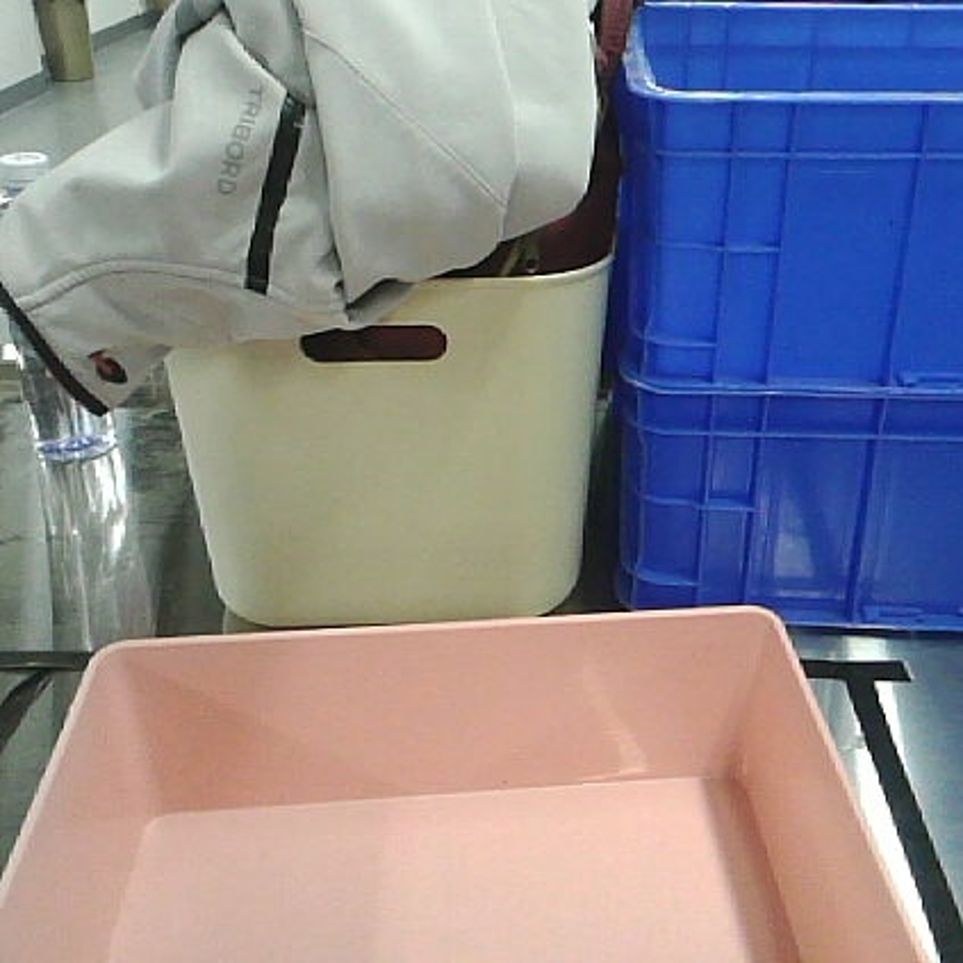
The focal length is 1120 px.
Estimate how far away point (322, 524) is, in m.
0.640
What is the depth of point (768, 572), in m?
0.673
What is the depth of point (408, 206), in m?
0.477
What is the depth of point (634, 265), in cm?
62.2
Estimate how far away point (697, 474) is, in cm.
64.6
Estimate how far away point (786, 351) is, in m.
0.608
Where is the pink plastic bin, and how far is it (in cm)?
(672, 777), 57.4 cm
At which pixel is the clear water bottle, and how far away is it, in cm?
(71, 429), 86.7 cm
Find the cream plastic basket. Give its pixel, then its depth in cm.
(429, 456), 62.6 cm
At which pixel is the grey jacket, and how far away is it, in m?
(349, 92), 0.459 m
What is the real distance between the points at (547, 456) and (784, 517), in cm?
14.5
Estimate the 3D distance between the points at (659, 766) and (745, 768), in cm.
4.4
